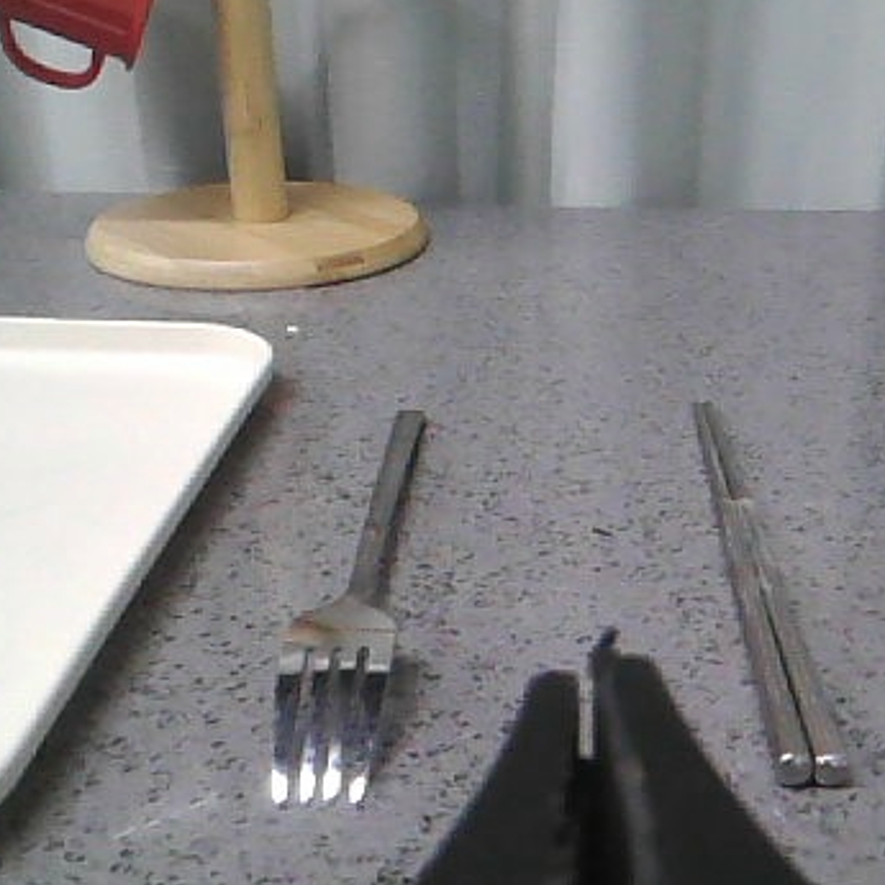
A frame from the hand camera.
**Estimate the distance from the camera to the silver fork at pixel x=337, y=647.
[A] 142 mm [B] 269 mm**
[B] 269 mm

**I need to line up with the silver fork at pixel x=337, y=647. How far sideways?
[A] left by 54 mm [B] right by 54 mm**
[A] left by 54 mm

